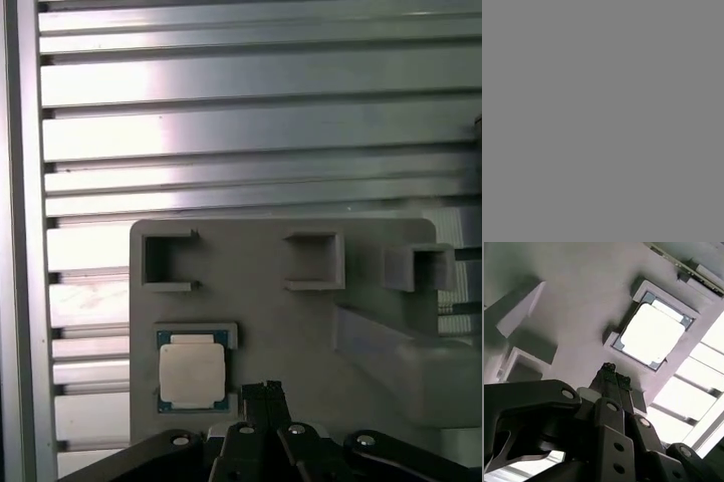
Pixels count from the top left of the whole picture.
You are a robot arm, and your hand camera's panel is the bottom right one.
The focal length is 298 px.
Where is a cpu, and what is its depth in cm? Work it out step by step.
Position in the image: (650, 334)
Edge pixels: (635, 359), (669, 306)
Size in the image = √((669 − 635)² + (359 − 306)²) = 63 px
Real size ≈ 5.1 cm
Distance = focal length × real size / size in the image = 298 × 5.1 / 63 = 24.1 cm
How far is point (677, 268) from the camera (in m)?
0.23
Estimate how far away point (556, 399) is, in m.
0.11
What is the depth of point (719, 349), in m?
0.28
